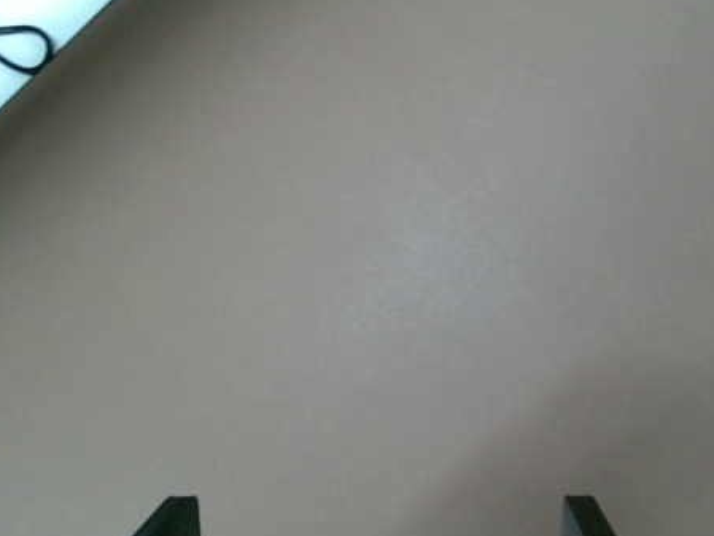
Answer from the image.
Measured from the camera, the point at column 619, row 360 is 0.412 metres away.
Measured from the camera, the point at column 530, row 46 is 0.445 metres away.
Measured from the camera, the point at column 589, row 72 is 0.433 metres away.
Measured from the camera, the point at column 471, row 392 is 0.435 metres away.
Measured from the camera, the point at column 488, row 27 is 0.454 metres away.
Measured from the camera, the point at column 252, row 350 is 0.479 metres away.
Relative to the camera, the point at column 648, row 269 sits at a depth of 0.412 metres.
